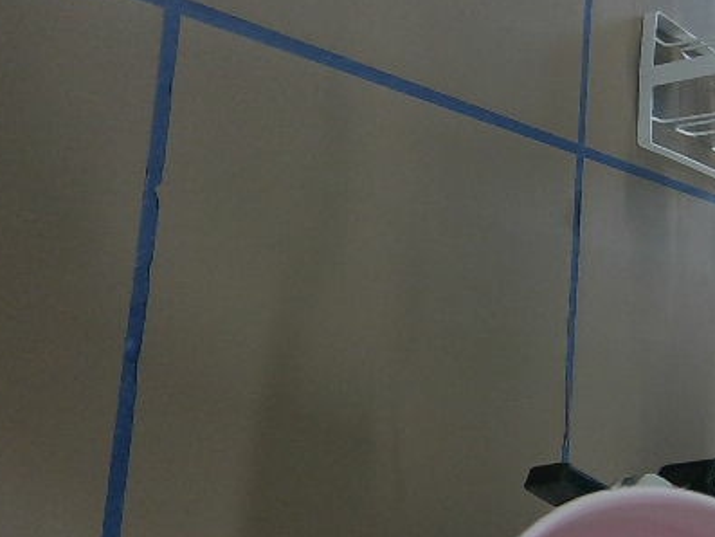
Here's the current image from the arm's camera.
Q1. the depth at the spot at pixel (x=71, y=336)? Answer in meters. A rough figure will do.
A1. Somewhere near 0.42 m.

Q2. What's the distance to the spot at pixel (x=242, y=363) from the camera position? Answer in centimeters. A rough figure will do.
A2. It's about 48 cm away.

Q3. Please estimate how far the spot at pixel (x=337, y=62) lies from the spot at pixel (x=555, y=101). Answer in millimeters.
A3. Roughly 239 mm in a straight line.

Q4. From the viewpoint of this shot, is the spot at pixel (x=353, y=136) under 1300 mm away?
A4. yes

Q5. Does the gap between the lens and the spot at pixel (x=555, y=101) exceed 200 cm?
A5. no

